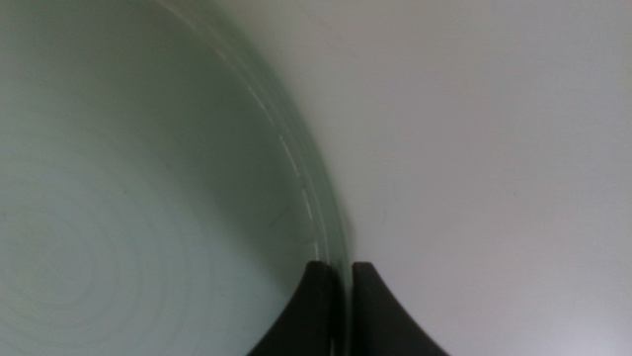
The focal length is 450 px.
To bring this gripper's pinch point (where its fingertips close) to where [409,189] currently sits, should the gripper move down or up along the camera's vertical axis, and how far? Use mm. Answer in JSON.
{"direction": "up", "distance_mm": 28}

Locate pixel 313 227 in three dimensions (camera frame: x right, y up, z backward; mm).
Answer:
(-1, -14, -126)

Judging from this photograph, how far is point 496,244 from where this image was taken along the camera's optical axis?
132mm

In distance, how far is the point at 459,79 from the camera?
11.9 centimetres

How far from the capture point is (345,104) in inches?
4.93

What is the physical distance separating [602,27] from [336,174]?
0.251 ft

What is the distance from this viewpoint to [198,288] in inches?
5.23

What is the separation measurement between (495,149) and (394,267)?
4.5cm

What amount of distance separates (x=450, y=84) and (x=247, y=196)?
0.206 ft

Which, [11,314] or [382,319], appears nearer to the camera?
[382,319]

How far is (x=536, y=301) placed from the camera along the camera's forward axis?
135 millimetres

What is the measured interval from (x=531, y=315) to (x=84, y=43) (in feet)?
0.487

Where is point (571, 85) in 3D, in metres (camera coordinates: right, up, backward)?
(0.065, 0.023, -0.115)

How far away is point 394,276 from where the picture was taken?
13.6 centimetres

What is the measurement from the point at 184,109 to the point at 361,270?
6.2 centimetres

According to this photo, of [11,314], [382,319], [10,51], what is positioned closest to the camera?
[382,319]

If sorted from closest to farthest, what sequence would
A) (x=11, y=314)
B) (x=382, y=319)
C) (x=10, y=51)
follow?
(x=382, y=319) < (x=10, y=51) < (x=11, y=314)

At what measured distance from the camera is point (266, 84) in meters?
0.122

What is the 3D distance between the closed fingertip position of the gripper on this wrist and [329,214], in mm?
24

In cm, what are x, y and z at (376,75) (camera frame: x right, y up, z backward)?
(1.6, 2.8, -12.2)

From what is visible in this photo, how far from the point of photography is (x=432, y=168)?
0.128 metres

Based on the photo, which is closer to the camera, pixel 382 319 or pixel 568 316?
pixel 382 319

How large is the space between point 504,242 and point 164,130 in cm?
10.1

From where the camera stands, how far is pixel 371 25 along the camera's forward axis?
4.66 inches

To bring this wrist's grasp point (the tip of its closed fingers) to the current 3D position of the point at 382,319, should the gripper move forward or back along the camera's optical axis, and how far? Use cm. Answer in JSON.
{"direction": "back", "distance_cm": 3.1}

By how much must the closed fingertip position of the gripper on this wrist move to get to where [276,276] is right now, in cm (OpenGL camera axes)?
(-1.8, 0.3, -1.1)

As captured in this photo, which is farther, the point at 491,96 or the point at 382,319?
the point at 491,96
